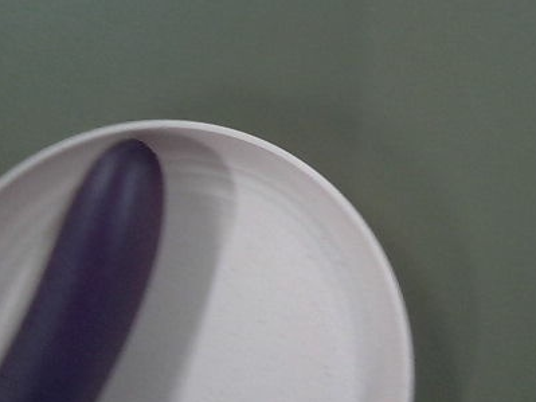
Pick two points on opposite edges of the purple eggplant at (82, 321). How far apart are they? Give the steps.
Real size ≈ 3.7 cm
Opposite edges: (33, 297), (124, 342)
Apparent size = √((124 - 33)² + (342 - 297)²) = 102 px
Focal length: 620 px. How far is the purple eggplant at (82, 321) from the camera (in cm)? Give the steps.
Depth = focal length × real size / apparent size = 620 × 3.7 / 102 = 22.5 cm
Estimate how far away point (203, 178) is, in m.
0.258
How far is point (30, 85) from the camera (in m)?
0.281
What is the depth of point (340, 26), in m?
0.273
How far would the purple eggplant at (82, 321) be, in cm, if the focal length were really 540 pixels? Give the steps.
Depth = focal length × real size / apparent size = 540 × 3.7 / 102 = 19.6 cm
